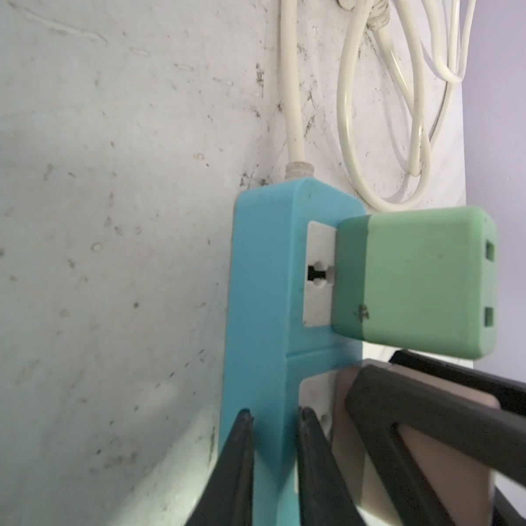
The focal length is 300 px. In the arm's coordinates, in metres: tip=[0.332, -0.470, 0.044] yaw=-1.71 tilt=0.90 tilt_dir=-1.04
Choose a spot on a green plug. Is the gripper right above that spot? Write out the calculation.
Green plug: pixel (417, 267)
Spot straight below the gripper: (275, 430)
Offset right in the image ≈ 0.025 m
Offset up in the image ≈ 0.048 m
Image right, in the arm's axes = (cos(yaw), sin(yaw)) = (cos(-1.71), sin(-1.71)) = (-0.139, -0.990)
Image up, in the arm's axes = (-sin(yaw), cos(yaw)) = (0.990, -0.139)
Move = offset right * image right + offset up * image up = 0.025 * (-0.139, -0.990) + 0.048 * (0.990, -0.139) = (0.044, -0.031) m
Target = tip + move = (0.332, -0.470) + (0.044, -0.031) = (0.376, -0.501) m
Length of the move = sqrt(0.044^2 + (-0.031)^2) = 0.054 m
Lined up (within 0.02 m)? 0.054 >= 0.02, so no
